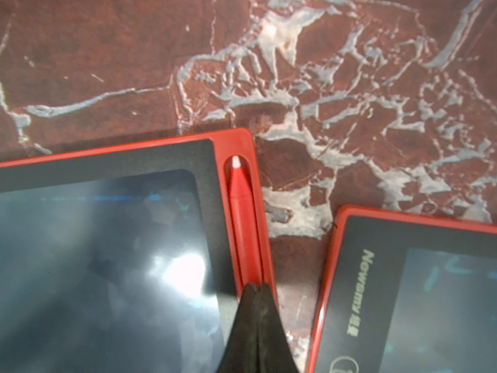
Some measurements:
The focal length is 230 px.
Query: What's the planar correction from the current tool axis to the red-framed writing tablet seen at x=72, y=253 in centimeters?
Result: You'd go 7.9 centimeters to the left and 1.1 centimeters up.
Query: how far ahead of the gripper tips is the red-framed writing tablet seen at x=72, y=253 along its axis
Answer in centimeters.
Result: Looks like 1.0 centimeters.
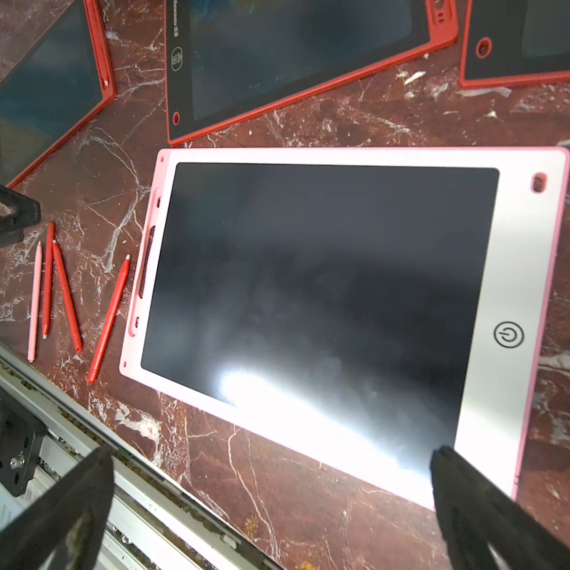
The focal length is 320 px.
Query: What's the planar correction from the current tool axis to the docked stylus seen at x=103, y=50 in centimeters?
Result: You'd go 17.6 centimeters to the left and 13.9 centimeters up.
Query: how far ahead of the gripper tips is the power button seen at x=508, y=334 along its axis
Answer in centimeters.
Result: Looks like 7.6 centimeters.
